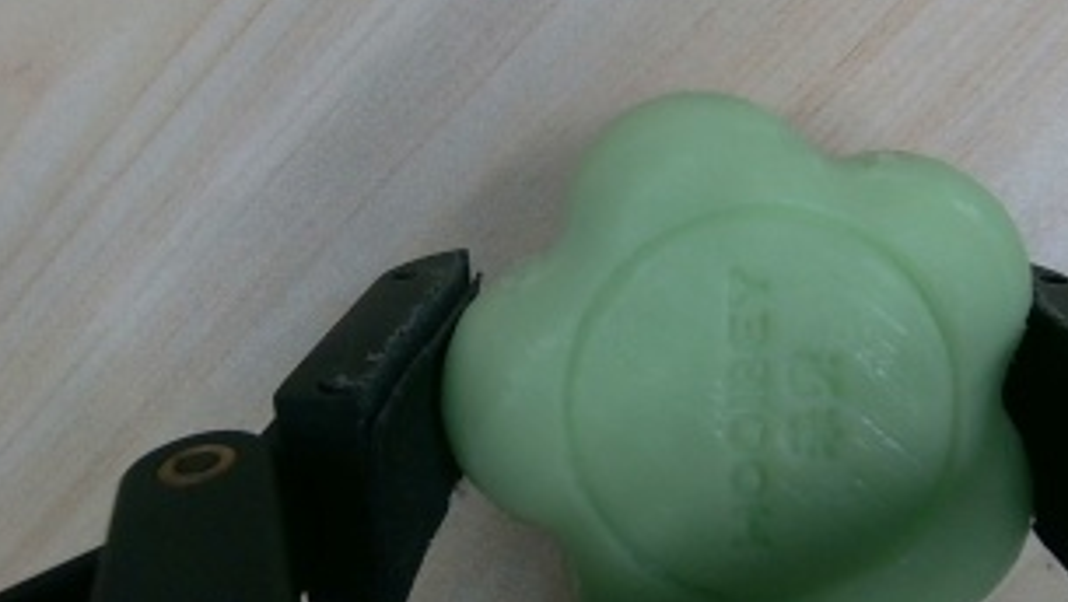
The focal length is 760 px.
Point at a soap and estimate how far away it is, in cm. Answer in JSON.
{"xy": [726, 369], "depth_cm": 7.1}
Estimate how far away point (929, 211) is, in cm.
7.4
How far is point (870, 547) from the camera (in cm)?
7.3
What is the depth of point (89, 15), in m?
0.11
